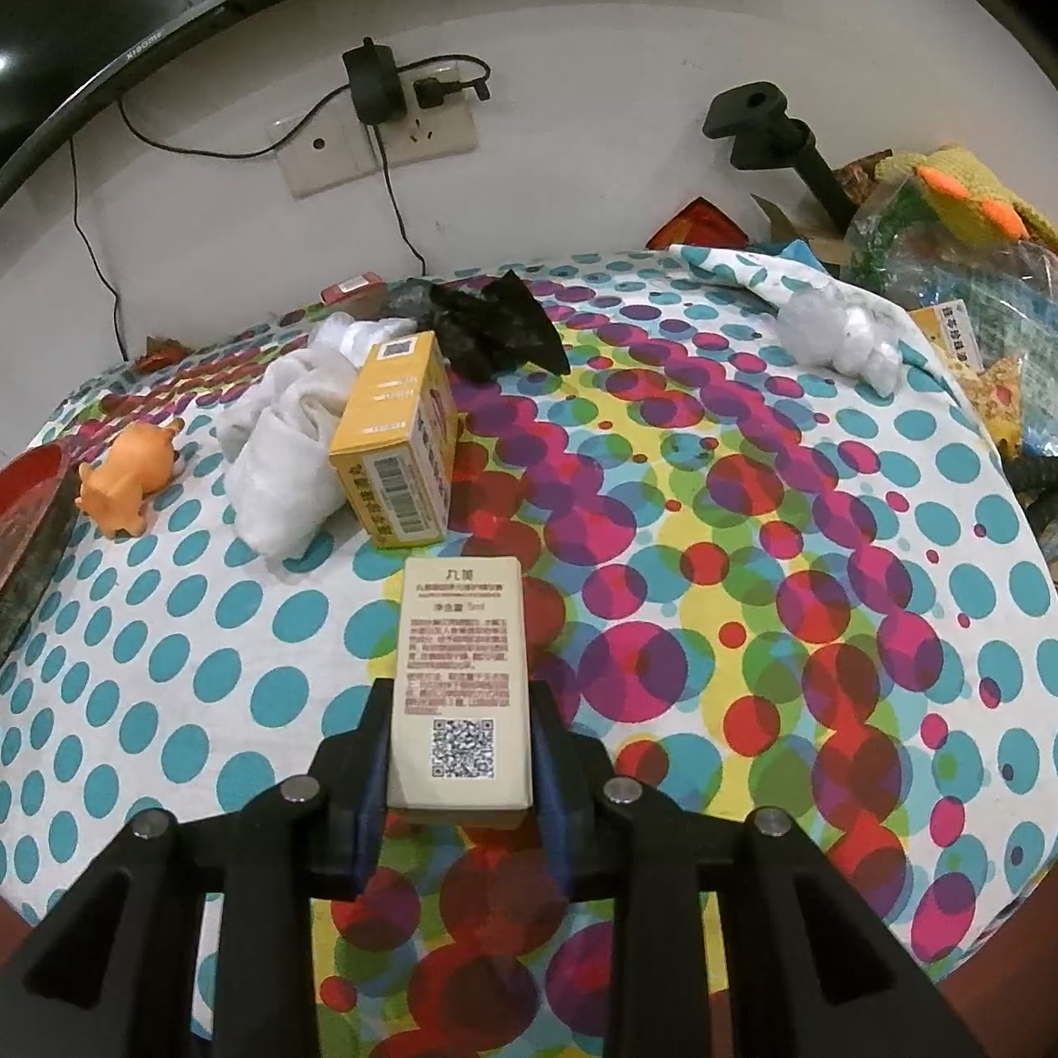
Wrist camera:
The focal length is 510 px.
The QR code at (460, 745) is at a depth of 4 in.
The distance from the QR code at (460, 745) to the polka-dot cloth at (788, 586) is 5 in.
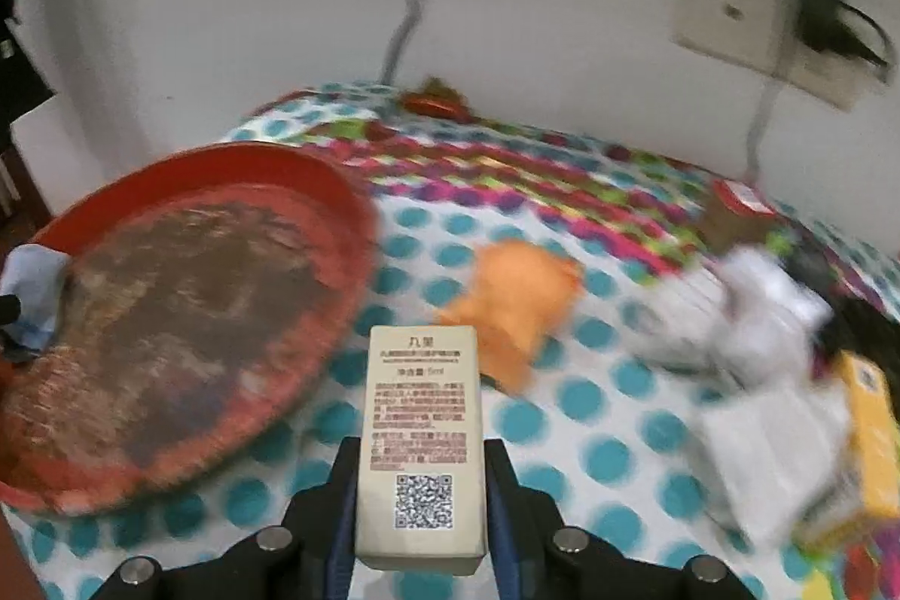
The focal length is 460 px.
The QR code at (422, 498) is at a depth of 4 in.
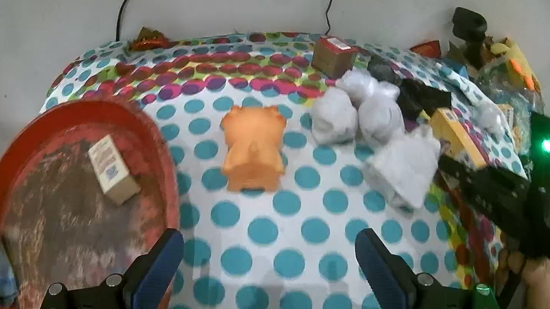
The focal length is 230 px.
The orange toy is at a depth of 7 in.
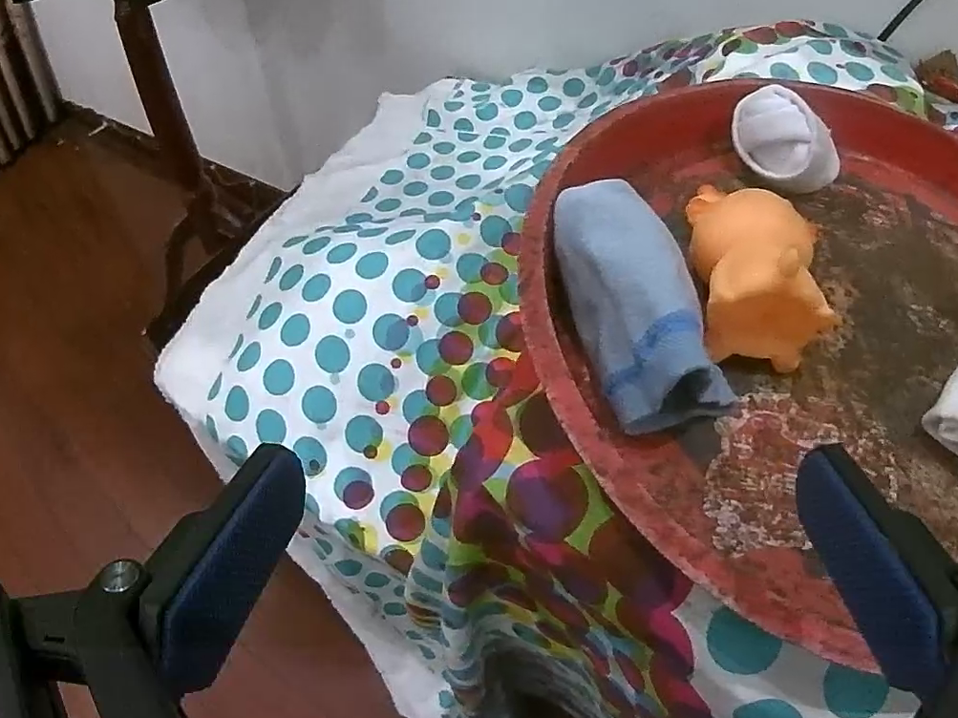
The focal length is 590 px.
The blue cloth is at a depth of 7 in.
